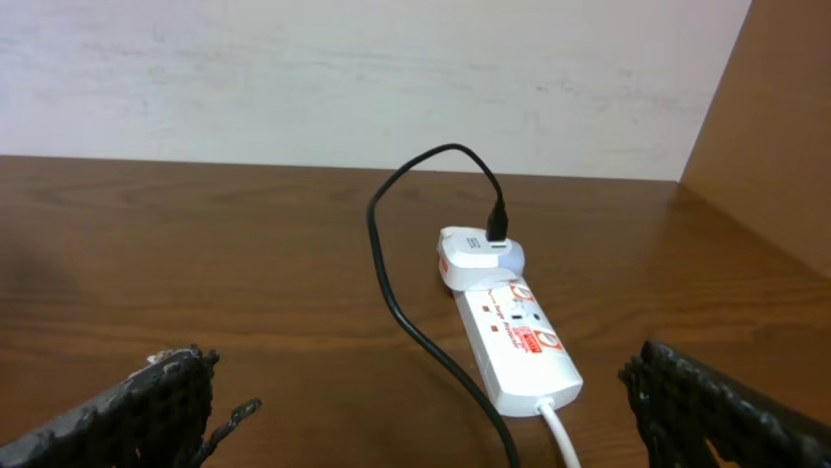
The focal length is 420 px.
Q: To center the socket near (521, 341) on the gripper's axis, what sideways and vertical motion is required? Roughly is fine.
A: Right: 8 cm, down: 13 cm.
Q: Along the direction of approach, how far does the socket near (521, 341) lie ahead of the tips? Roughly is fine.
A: Approx. 18 cm.
